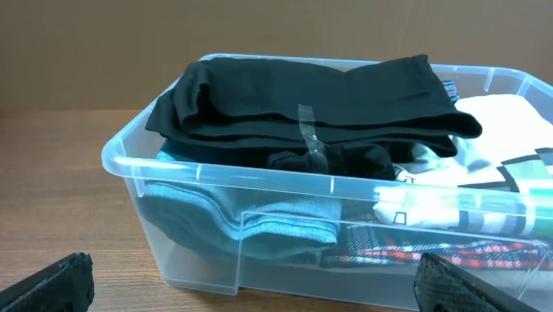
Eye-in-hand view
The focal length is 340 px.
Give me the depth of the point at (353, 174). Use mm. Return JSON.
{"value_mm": 253}
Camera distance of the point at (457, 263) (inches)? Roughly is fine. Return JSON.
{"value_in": 9}
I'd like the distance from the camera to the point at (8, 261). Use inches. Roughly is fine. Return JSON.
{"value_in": 12}
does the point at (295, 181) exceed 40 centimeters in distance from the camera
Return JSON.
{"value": false}
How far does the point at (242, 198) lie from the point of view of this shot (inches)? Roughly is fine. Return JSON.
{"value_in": 9}
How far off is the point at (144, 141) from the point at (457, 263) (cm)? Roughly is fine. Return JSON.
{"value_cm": 24}
